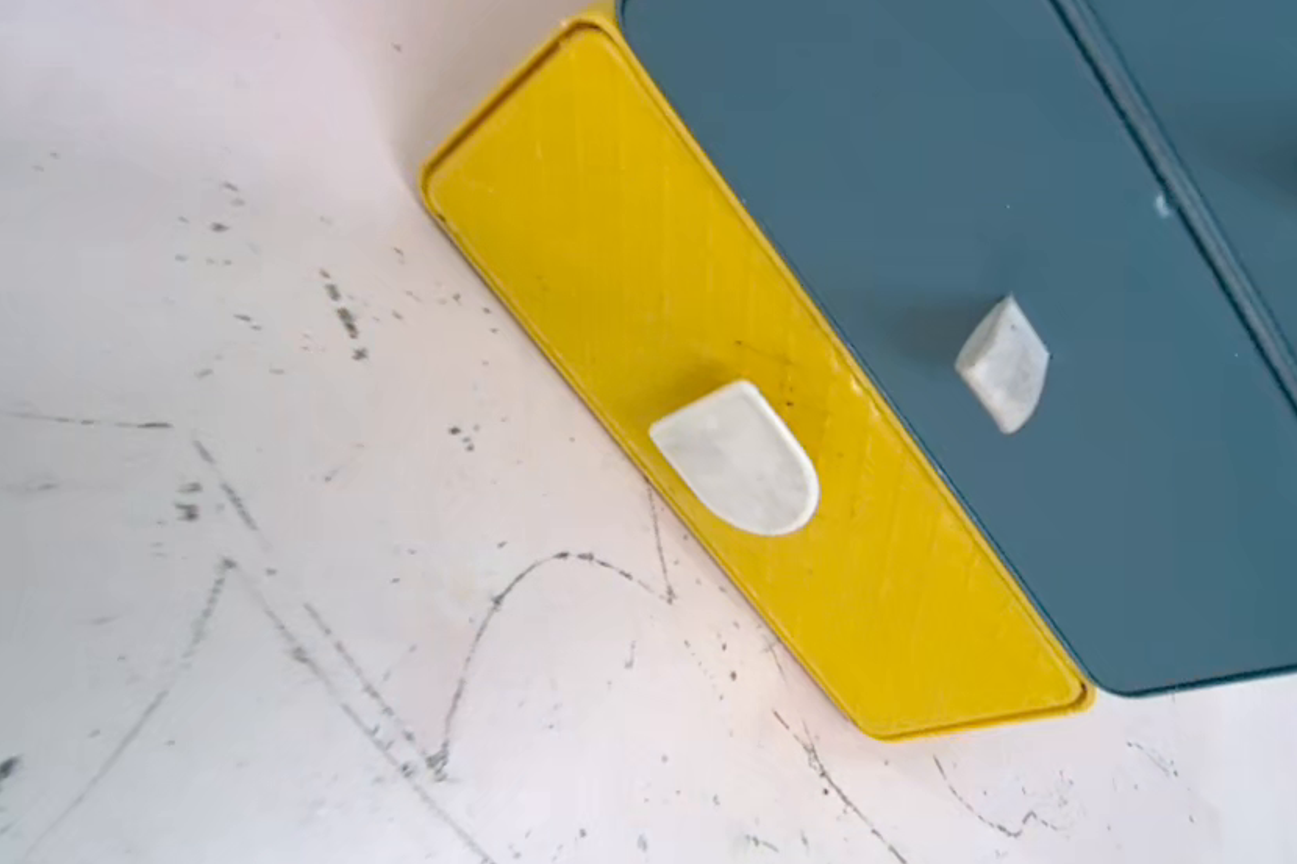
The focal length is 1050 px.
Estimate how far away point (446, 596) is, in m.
0.22
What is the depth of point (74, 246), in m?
0.19
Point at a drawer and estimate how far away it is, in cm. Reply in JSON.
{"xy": [841, 22], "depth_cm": 17.9}
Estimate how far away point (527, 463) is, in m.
0.25
